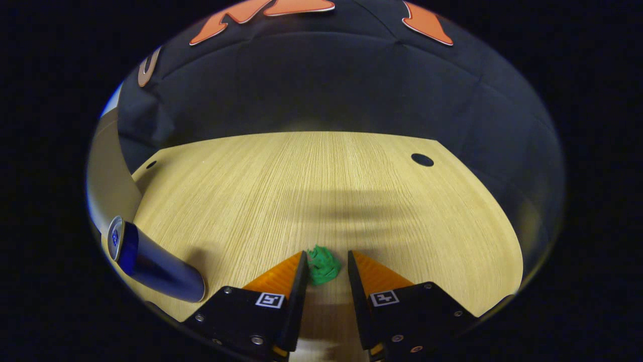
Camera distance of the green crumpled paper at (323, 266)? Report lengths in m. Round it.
Around 0.13 meters
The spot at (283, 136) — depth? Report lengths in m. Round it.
Around 0.38 meters
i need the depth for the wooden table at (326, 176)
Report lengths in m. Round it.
Around 0.25 meters
